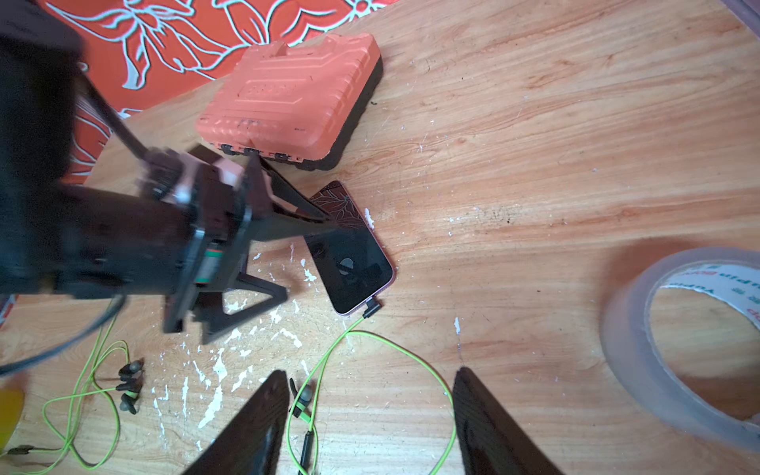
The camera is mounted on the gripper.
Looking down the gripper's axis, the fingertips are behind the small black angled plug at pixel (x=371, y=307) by 13.7 centimetres.
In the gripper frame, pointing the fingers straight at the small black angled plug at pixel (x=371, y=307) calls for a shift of 0.2 centimetres left and 8.8 centimetres down.
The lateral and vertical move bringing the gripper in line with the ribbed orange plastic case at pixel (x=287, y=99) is 11.8 centimetres left and 7.7 centimetres up.
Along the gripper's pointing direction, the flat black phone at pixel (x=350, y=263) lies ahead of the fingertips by 17.6 centimetres.
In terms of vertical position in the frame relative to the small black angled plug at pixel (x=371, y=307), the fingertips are further down.
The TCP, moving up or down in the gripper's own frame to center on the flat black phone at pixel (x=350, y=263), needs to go 6.6 centimetres down.
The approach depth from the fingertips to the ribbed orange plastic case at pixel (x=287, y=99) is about 33.3 centimetres.
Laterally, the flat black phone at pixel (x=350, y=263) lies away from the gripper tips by 2.5 centimetres left.
